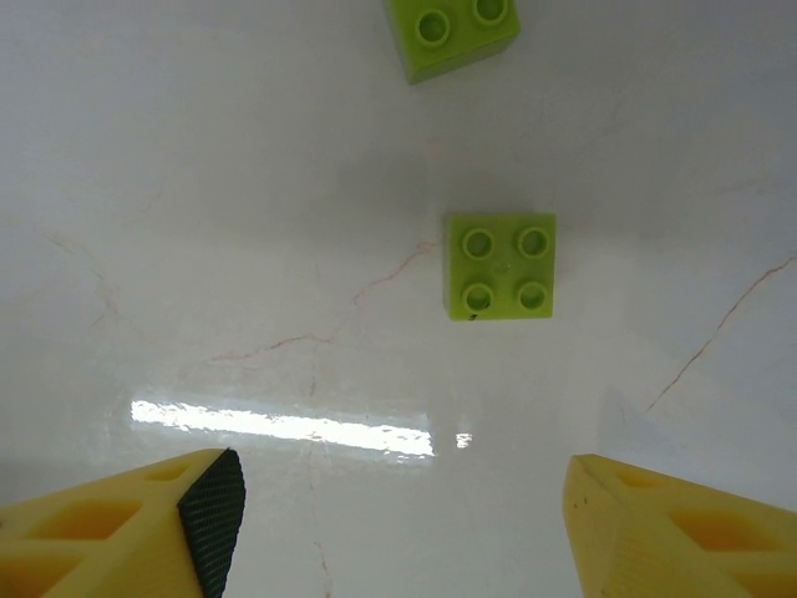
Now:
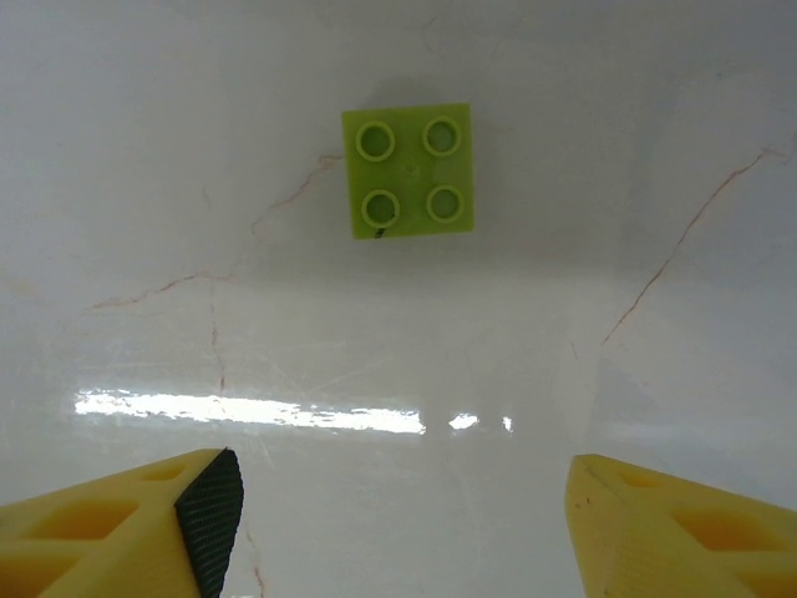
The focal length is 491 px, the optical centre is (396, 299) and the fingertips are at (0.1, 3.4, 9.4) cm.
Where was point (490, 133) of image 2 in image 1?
[563, 232]
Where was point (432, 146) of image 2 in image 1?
[525, 250]
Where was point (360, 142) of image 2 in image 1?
[466, 244]
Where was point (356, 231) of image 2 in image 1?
[454, 314]
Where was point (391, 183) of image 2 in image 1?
[488, 278]
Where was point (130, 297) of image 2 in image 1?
[243, 352]
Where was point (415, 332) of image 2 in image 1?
[487, 392]
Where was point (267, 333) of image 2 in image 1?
[357, 387]
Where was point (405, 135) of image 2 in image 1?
[503, 240]
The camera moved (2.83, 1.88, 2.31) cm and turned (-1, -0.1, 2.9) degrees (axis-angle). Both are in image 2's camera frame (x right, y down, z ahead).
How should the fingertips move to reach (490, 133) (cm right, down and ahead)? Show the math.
Same point in image 1: (563, 232)
Lens distortion: small
Corrected for the turn = (563, 232) rotated by (1, 0.1, -2.9) degrees = (561, 215)
Shift in y = 215 − 133 = 82 px
Pixels from centre = 215 − 299 = -84 px
Depth = (focal length × move down − pixels from centre × move ahead) / shift = (491 × 1.88 − (-84) × 2.31) / 82 = (923.08 − (-194.04)) / 82 = 1117.12 / 82 = 13.6 cm
Right of the camera = (x − centre x) × depth / focal length = (490 − 396) × 13.6 / 491 = 2.6 cm
Down from the camera = (y − centre y) × depth / focal length = (133 − 299) × 13.6 / 491 = -4.6 cm
From the fingertips = (right, down, depth) − fingertips = (2.6, -4.6, 13.6) − (0.1, 3.4, 9.4) = (2.5, -8.0, 4.2) cm
If I closed now, would that point be between the fingertips? no
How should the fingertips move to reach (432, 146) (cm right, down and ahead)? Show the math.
Same point in image 1: (525, 250)
Lens distortion: small
Corrected for the turn = (525, 250) rotated by (1, 0.1, -2.9) degrees = (523, 235)
Shift in x = 523 − 432 = 91 px
Pixels from centre = 523 − 396 = 127 px
Depth = (focal length × move right − pixels from centre × move ahead) / shift = (491 × 2.83 − 127 × 2.31) / 91 = (1389.53 − 293.37) / 91 = 1096.16 / 91 = 12.0 cm
Right of the camera = (x − centre x) × depth / focal length = (432 − 396) × 12.0 / 491 = 0.9 cm
Down from the camera = (y − centre y) × depth / focal length = (146 − 299) × 12.0 / 491 = -3.7 cm
From the fingertips = (right, down, depth) − fingertips = (0.9, -3.7, 12.0) − (0.1, 3.4, 9.4) = (0.8, -7.1, 2.6) cm
If I closed now, would that point be between the fingertips? no
